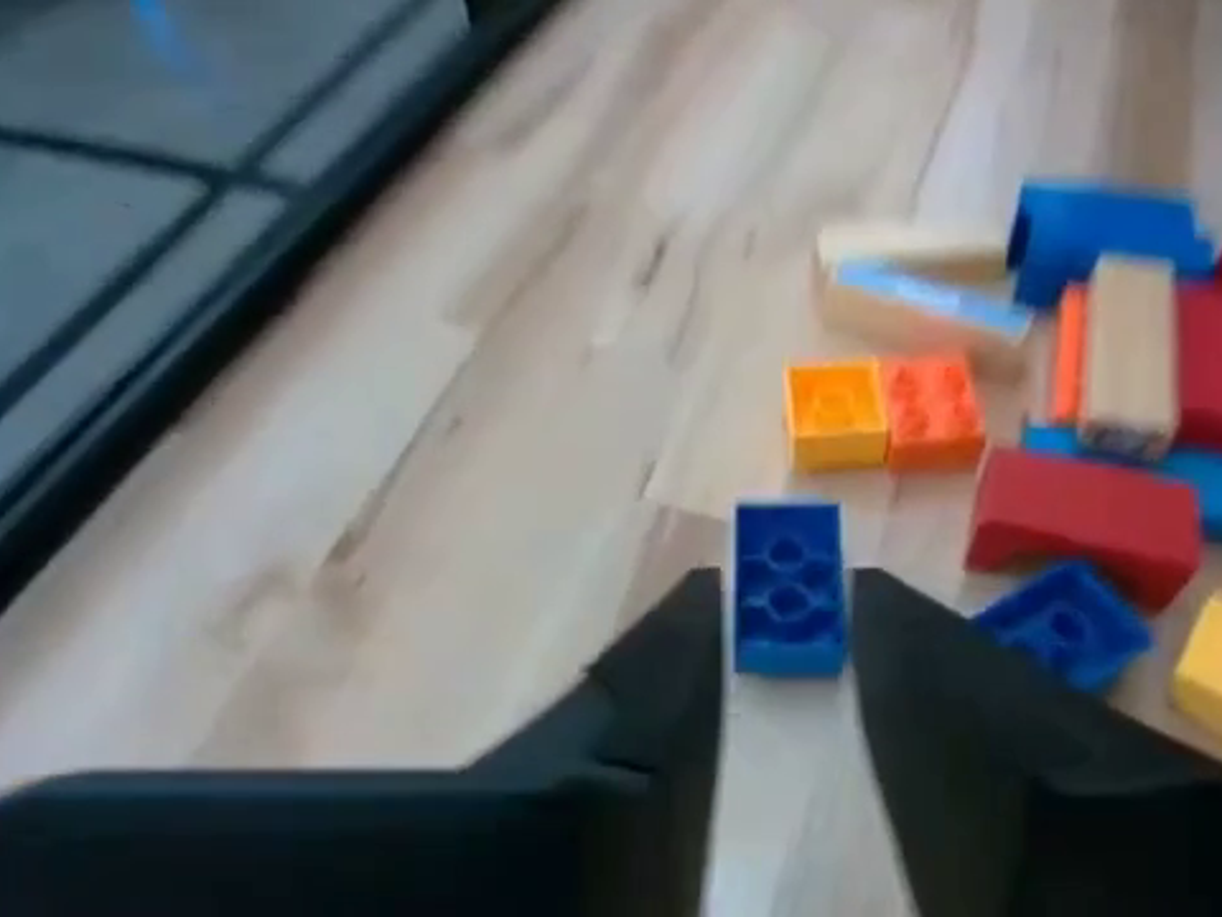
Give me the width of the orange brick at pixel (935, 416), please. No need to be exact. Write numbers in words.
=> three centimetres
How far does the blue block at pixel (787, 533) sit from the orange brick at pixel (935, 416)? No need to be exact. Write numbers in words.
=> seven centimetres
